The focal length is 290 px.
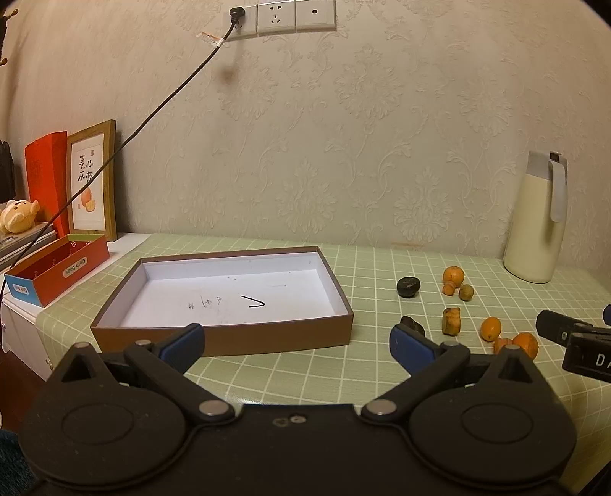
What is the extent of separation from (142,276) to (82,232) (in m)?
0.49

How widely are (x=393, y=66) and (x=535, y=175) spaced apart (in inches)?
14.27

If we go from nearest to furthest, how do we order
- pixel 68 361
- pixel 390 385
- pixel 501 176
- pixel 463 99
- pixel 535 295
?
pixel 68 361, pixel 390 385, pixel 535 295, pixel 463 99, pixel 501 176

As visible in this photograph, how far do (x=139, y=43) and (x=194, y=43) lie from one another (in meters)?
0.20

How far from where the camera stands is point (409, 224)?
59.6cm

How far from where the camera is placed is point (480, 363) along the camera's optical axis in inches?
3.14

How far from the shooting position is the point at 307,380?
0.916 feet

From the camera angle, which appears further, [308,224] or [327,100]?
[308,224]

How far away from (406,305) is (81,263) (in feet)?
2.09

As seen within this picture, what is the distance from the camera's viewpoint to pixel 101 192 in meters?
0.65

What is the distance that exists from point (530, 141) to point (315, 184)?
1.737 ft

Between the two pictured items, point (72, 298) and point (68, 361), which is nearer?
point (68, 361)

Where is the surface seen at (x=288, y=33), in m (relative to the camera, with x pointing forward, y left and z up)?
(0.471, 0.025, 0.486)

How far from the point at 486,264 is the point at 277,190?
50.0cm

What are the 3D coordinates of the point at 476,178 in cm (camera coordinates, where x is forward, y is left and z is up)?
(51.8, -38.8, 17.6)

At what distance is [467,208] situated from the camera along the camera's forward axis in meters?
0.55

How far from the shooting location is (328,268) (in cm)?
43.2

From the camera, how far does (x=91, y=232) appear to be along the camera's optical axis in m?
0.69

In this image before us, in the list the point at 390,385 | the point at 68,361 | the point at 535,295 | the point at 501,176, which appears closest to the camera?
the point at 68,361

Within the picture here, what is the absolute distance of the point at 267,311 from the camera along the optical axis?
0.40 m

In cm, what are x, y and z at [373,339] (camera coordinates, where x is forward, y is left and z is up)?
(34.0, -9.3, -10.2)

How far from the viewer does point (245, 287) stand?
45.6 cm

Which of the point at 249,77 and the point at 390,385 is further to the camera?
the point at 249,77
